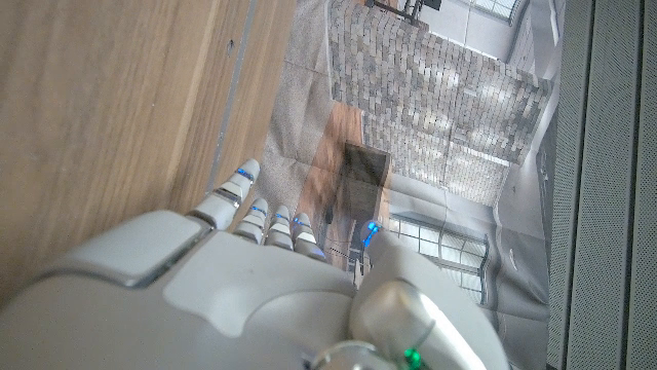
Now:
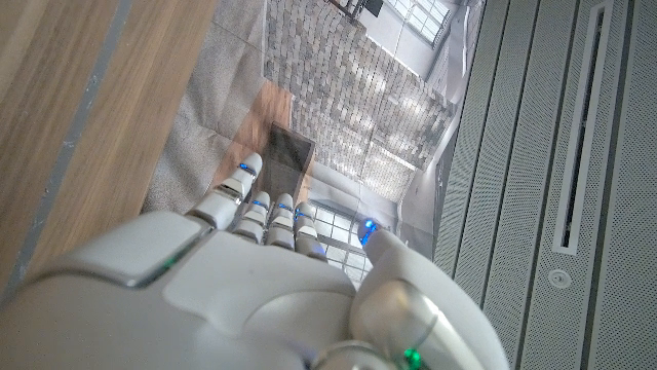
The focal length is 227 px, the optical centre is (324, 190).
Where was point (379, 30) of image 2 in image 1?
[443, 22]
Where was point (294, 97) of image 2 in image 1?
[363, 112]
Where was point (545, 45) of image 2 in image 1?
out of view
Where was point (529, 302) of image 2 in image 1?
out of view
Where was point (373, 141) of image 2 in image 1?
[453, 141]
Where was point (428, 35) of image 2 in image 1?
[503, 11]
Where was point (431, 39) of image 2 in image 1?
[507, 14]
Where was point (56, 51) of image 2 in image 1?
[203, 118]
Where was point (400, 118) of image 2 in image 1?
[482, 110]
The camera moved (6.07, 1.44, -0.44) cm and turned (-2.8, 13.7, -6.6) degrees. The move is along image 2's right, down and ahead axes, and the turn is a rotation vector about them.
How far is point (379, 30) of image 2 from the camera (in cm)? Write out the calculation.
Same point in image 1: (443, 22)
Lens distortion: small, but non-square pixels can throw off triangulation
Depth ~ 71.9 cm
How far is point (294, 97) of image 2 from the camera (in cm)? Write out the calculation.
Same point in image 1: (363, 112)
Lens distortion: small, but non-square pixels can throw off triangulation
Depth ~ 59.1 cm
